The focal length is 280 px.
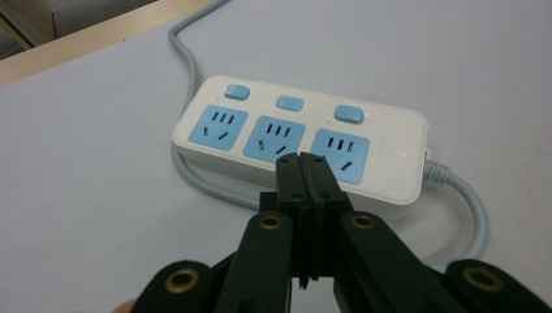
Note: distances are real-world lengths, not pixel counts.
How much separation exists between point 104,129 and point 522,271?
0.319m

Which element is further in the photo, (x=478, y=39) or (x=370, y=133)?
(x=478, y=39)

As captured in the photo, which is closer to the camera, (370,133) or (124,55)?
(370,133)

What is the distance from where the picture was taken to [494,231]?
17.3 centimetres

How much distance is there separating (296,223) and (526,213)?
7.11 inches

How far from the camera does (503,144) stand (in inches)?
8.00

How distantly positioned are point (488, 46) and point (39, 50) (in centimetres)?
51.2

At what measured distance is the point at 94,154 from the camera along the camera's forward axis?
0.236m

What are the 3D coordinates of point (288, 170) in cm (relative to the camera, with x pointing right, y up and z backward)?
(0.5, -0.5, -10.8)

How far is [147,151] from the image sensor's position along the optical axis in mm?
231

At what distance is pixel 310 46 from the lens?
27.7cm

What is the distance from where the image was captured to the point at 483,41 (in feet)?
0.851

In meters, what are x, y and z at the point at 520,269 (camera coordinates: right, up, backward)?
(0.140, -0.065, -0.161)

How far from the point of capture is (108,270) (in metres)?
0.185

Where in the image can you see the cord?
(478, 209)

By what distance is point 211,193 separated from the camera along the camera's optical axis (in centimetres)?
20.3

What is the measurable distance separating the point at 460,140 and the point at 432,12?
6.25 inches

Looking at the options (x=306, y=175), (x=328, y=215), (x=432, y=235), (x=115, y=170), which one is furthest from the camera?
(x=115, y=170)
